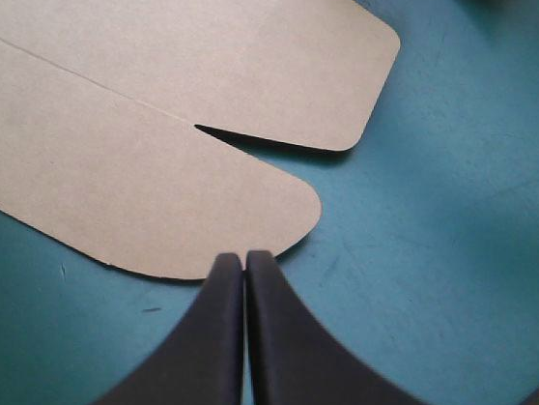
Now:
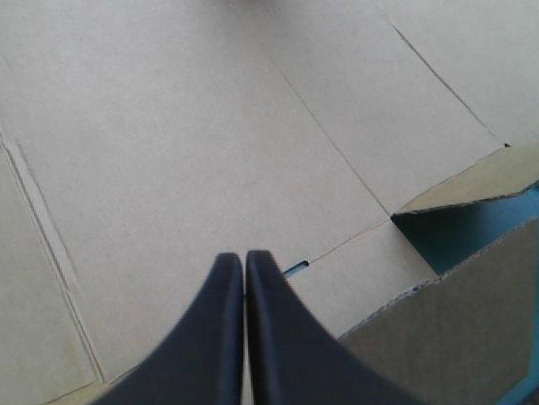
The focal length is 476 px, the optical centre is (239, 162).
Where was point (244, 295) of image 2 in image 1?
on the gripper
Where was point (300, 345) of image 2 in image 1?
on the gripper
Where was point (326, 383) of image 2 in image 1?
on the gripper
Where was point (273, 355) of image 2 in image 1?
on the gripper
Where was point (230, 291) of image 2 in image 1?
on the gripper
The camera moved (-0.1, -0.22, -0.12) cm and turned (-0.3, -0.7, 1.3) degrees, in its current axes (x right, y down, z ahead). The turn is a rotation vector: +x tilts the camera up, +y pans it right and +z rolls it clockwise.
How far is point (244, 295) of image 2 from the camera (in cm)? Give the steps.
Same point in image 1: it moves with the camera, so can't triangulate
Depth by eye ≈ 9.9 cm
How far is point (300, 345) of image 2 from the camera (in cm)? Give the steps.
Same point in image 1: it moves with the camera, so can't triangulate
Depth by eye ≈ 7.6 cm
